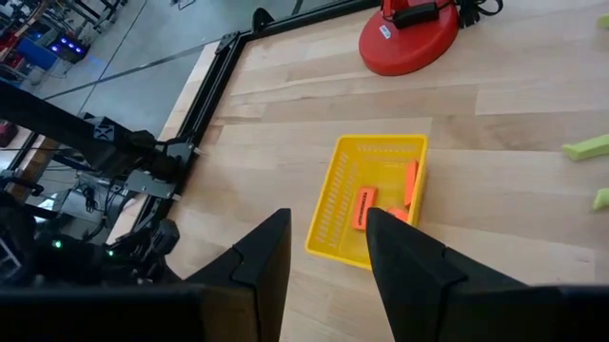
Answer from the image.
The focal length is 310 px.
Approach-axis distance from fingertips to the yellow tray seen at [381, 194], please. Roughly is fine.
26 centimetres
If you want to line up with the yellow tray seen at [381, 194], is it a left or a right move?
right
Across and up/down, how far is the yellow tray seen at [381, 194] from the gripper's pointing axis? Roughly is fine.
right 9 centimetres, then down 11 centimetres
